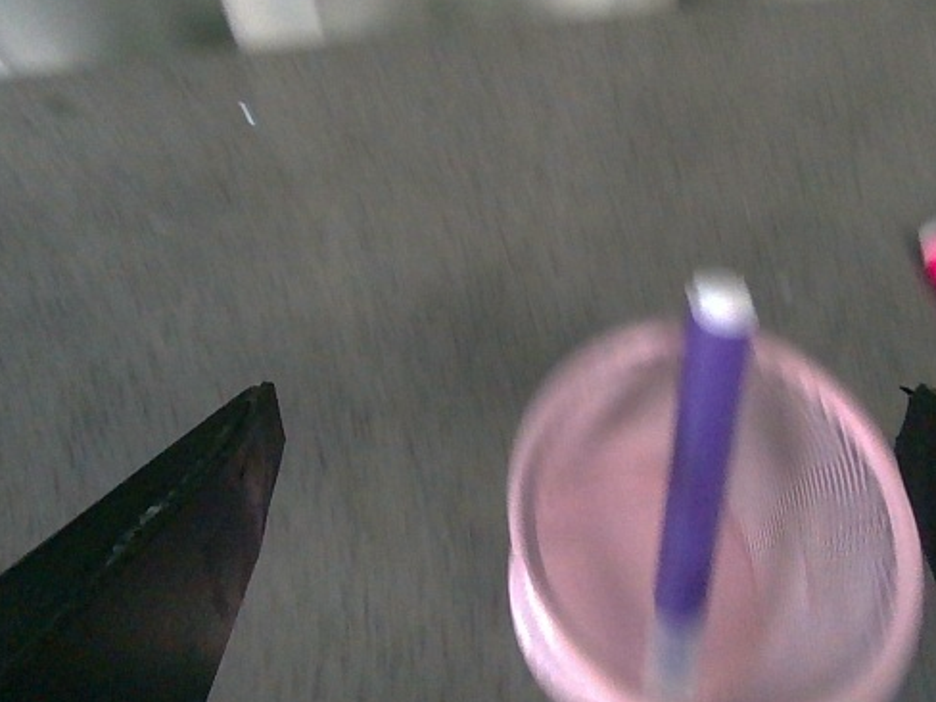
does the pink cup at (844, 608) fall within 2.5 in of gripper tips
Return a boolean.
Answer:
false
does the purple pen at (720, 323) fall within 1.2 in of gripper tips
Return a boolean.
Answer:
false
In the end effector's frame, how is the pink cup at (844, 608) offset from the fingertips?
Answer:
2.5 in right, 3.1 in down, 1.0 in forward
